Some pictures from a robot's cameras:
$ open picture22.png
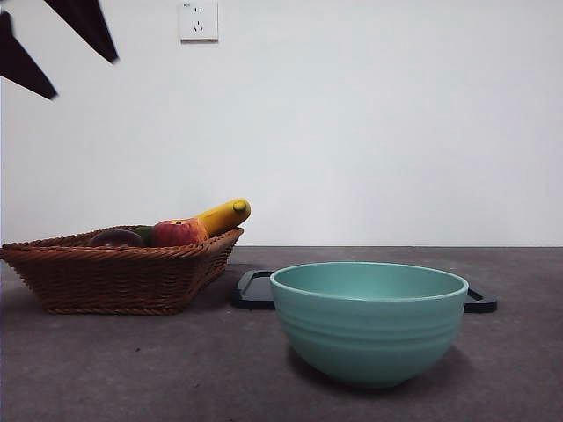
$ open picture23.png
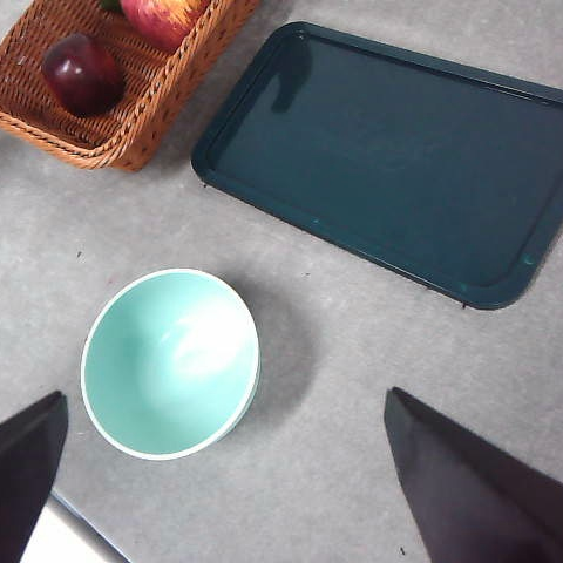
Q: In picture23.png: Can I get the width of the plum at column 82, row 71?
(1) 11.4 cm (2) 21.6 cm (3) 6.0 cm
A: 3
